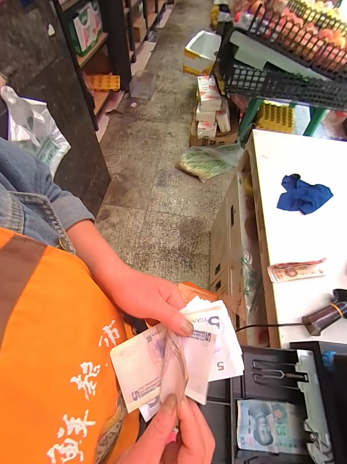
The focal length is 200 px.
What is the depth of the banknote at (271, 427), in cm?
36.3
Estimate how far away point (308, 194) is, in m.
0.657
